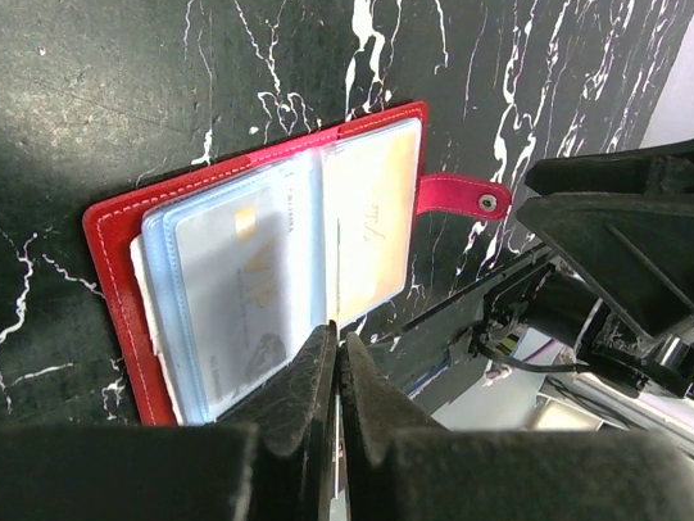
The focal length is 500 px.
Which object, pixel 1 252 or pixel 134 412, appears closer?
pixel 1 252

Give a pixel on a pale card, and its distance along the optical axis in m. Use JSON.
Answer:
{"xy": [231, 298], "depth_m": 0.182}

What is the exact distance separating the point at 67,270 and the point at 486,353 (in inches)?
13.17

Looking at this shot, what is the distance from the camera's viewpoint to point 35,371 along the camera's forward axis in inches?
5.80

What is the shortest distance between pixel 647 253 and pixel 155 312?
0.192 meters

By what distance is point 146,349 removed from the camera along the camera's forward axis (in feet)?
0.547

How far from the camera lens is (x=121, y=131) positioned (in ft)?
0.455

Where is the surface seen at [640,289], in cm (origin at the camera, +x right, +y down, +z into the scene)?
(12.6, 1.2, 21.4)

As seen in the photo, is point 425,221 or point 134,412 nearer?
point 134,412

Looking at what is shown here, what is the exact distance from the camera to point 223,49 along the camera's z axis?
0.498ft

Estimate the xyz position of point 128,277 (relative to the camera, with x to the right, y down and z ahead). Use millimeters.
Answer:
(-66, 5, 151)

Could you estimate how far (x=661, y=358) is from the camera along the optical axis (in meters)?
0.398

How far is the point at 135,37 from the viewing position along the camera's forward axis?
13.2 centimetres

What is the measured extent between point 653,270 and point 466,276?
165mm

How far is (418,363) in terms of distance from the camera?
0.367 meters

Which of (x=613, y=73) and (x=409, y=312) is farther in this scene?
(x=613, y=73)

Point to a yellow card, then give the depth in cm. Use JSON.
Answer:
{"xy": [372, 220], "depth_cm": 22.8}

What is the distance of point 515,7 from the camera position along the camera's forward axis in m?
0.265

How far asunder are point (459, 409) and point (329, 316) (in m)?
0.315
